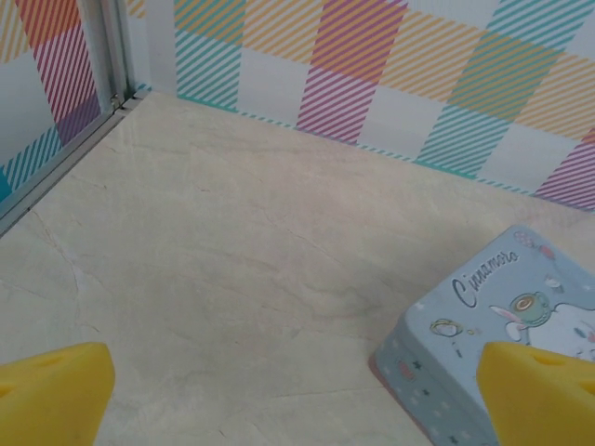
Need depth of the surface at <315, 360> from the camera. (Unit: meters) 0.281m
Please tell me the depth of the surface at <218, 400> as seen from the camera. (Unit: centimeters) 24.9cm
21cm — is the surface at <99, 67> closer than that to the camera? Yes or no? no
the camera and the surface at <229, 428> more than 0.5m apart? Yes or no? no
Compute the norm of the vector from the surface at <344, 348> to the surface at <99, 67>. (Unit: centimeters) 45.9cm
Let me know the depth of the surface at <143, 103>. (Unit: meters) 0.466m
